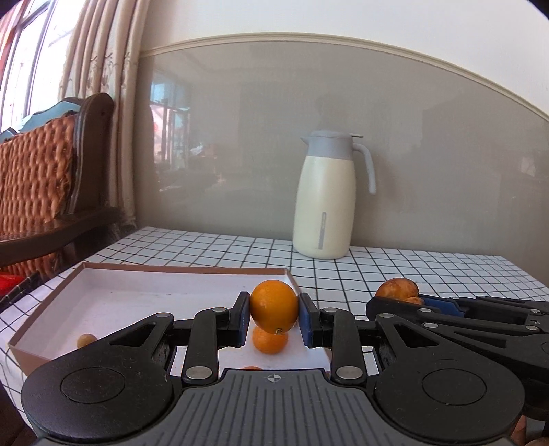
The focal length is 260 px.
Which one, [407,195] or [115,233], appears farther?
[115,233]

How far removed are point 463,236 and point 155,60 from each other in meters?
1.073

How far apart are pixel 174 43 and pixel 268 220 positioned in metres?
0.615

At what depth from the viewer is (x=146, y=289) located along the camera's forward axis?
0.352m

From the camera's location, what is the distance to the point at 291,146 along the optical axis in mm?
620

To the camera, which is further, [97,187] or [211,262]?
[97,187]

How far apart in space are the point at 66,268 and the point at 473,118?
1.196 meters

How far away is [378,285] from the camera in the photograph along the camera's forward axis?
1.449ft

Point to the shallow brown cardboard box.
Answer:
(48, 302)

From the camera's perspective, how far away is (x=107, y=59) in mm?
517

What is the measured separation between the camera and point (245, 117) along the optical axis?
611mm

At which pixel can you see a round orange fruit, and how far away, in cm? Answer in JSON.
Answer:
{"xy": [273, 310], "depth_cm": 13.3}

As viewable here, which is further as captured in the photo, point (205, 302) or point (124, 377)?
point (205, 302)

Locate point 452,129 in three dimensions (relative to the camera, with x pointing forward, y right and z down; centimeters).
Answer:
(54.6, 50.0, -30.5)

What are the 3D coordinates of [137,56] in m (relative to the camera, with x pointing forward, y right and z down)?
(0.543, -0.411, -0.542)

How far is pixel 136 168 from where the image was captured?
2.226ft

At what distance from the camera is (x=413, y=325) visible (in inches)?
3.29

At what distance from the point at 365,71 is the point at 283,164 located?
344 mm

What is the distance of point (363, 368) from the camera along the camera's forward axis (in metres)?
0.062
